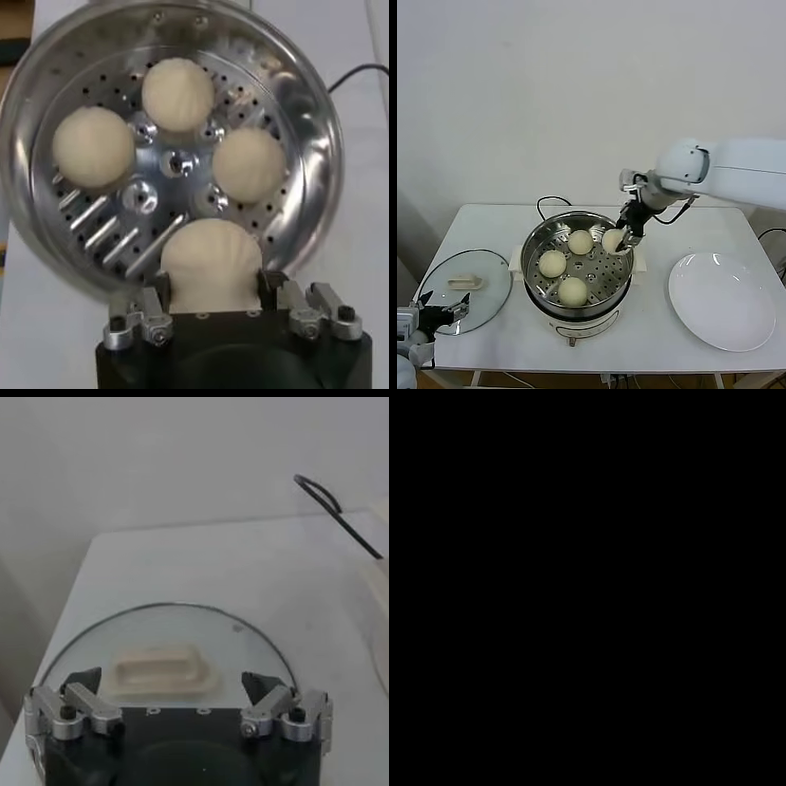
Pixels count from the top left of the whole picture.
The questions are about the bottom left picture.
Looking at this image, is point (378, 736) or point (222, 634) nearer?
point (378, 736)

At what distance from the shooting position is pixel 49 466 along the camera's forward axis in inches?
21.72

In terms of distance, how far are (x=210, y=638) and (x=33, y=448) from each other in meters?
0.41

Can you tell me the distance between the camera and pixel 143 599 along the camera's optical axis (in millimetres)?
478

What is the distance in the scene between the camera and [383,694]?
0.35 m

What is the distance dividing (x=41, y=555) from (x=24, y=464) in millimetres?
177

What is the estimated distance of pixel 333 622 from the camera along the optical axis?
0.43 m

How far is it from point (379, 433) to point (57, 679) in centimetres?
58.1

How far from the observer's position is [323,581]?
0.49 meters

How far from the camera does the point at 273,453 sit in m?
0.57

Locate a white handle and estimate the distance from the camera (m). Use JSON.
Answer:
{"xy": [160, 670], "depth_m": 0.323}

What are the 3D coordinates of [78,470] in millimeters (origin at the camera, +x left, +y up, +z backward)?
(192, 201, -559)

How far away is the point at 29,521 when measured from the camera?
0.61 meters

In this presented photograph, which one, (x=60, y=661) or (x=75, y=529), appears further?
(x=75, y=529)

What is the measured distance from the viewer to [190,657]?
318 millimetres

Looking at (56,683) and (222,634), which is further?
(222,634)

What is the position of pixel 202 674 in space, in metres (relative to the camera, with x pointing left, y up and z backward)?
(-0.007, -0.079, -0.335)

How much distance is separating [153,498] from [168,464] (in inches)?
2.47
